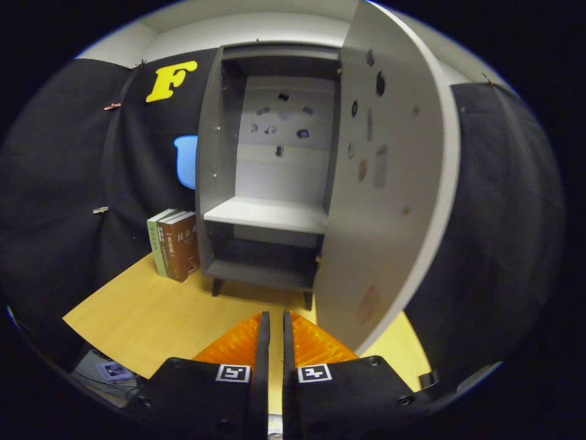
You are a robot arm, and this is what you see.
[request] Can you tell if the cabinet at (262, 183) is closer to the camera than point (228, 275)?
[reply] Nope
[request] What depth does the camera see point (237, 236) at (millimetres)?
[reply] Depth: 832 mm.
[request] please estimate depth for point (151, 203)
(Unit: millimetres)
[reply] About 860 mm.
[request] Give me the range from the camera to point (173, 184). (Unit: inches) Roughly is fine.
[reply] I'd estimate 34 in.
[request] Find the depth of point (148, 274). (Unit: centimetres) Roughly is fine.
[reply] That's 59 cm.
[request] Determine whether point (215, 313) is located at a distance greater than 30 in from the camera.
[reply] Nope
